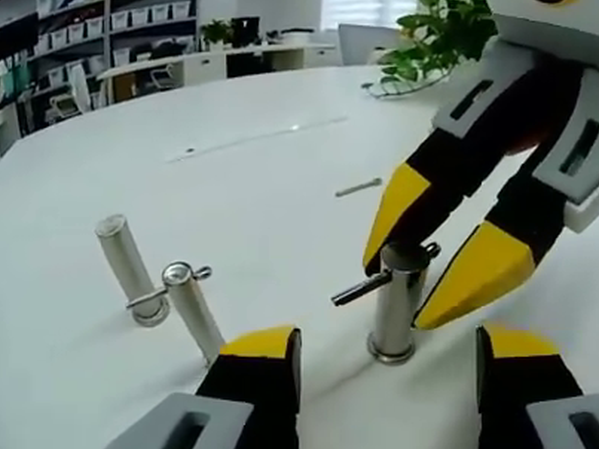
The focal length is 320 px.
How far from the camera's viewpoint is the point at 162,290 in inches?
4.64

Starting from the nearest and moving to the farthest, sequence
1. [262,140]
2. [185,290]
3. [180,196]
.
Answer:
[185,290] → [180,196] → [262,140]

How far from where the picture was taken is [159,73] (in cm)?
368.2

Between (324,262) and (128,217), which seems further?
(128,217)

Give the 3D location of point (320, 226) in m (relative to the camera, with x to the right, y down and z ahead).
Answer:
(0.016, 0.002, 0.249)

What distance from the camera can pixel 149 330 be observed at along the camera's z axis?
0.170m

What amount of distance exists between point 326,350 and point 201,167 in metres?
0.270

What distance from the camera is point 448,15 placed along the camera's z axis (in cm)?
57.0

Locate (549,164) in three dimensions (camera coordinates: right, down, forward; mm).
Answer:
(84, -19, 81)

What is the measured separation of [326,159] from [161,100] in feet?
1.983

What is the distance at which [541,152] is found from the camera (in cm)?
8.5

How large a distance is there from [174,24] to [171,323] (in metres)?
5.370

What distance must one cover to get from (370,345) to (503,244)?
0.303 feet

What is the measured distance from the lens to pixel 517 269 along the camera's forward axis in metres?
0.084

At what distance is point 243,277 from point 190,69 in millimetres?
2813

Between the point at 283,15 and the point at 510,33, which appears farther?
the point at 283,15

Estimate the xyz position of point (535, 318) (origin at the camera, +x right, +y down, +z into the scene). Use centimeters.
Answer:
(13.9, 6.4, 14.7)

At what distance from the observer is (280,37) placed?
3.413 m

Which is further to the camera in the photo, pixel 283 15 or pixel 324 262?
pixel 283 15

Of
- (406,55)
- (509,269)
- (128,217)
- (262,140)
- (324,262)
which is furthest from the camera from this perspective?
(406,55)

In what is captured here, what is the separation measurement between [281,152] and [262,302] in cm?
23.4

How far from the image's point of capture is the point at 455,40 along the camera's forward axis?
56.1 centimetres

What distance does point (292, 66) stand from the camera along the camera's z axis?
3125 millimetres
